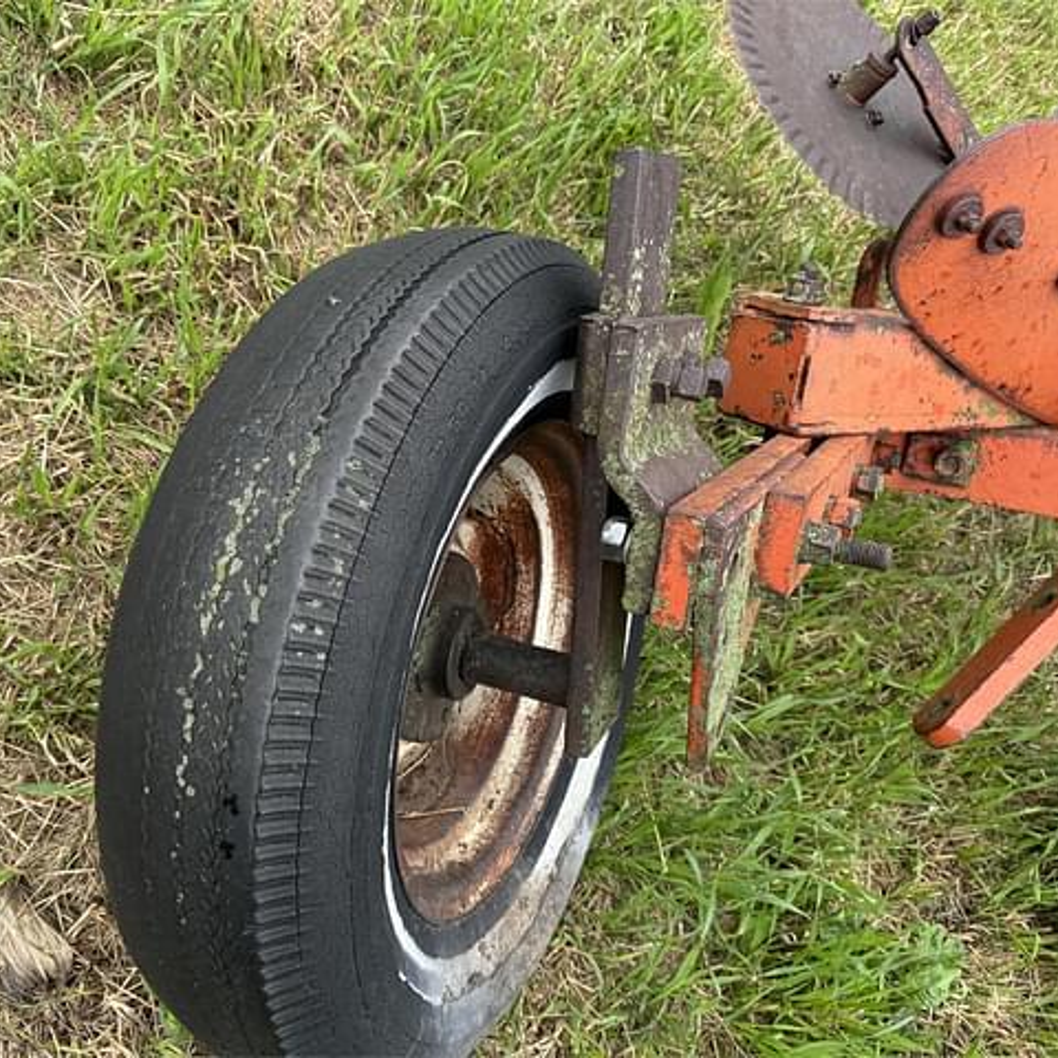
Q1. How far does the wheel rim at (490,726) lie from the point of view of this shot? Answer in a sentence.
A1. The wheel rim at (490,726) lies at roughly 1.32 meters from the camera.

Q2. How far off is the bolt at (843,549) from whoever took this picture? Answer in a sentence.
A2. In this image, the depth of the bolt at (843,549) is roughly 1.21 meters.

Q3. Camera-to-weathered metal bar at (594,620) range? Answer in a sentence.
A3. Relative to the camera, the weathered metal bar at (594,620) sits at a depth of 1.12 meters.

